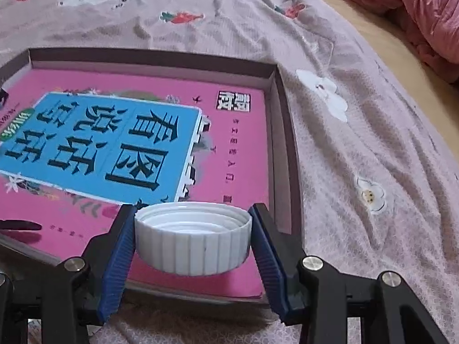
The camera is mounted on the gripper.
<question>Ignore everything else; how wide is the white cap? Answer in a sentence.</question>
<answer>In reality, the white cap is 1.7 inches wide.</answer>
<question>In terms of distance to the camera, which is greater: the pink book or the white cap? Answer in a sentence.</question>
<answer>Between the pink book and the white cap, the one lying at greater depth is the pink book.</answer>
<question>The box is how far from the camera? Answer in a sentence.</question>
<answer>The box appears at a camera distance of 8.3 inches.</answer>
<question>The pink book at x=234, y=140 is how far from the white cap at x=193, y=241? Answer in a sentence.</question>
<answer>As the crow flies, the white cap to the pink book is 5.4 inches.</answer>
